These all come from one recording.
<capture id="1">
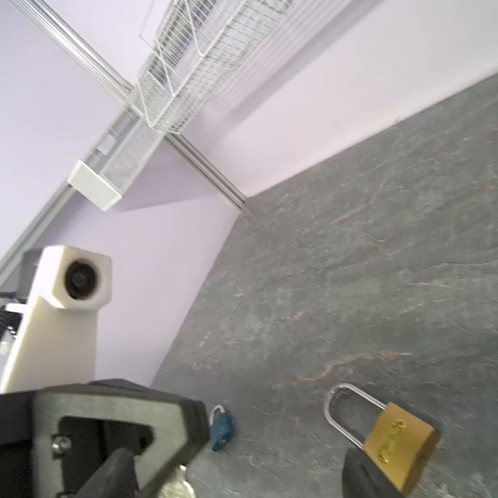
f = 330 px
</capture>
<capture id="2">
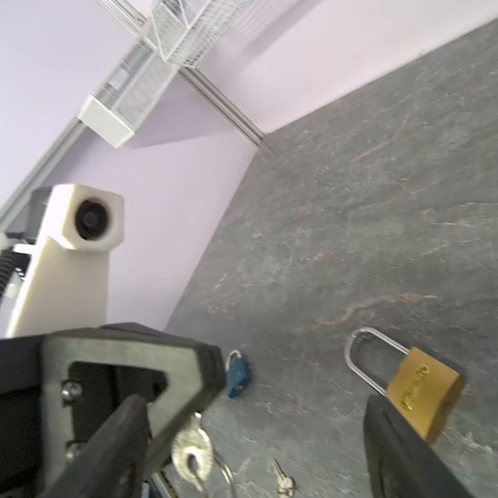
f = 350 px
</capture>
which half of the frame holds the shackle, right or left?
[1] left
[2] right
2

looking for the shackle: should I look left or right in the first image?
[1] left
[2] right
2

